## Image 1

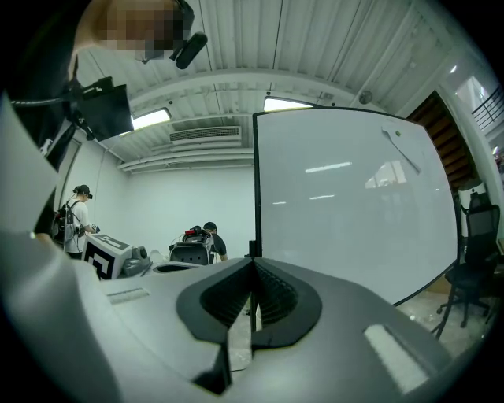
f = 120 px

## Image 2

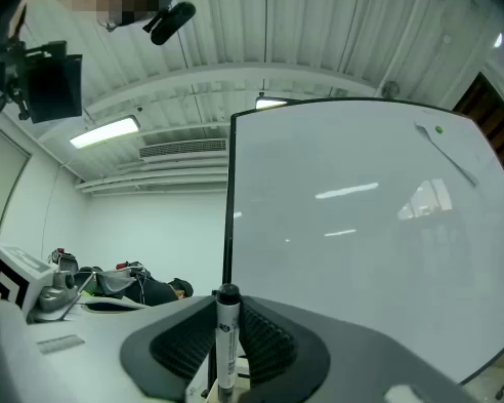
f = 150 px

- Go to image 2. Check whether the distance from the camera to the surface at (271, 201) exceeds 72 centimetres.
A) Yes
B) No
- B)
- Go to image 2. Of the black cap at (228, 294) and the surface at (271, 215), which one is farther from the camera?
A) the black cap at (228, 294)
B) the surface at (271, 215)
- B)
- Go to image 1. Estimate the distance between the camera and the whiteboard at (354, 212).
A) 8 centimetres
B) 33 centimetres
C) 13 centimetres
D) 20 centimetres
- B)
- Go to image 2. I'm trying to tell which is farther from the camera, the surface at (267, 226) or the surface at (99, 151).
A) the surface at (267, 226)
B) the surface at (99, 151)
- B)
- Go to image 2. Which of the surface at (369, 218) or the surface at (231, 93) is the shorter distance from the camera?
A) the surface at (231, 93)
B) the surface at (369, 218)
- B)
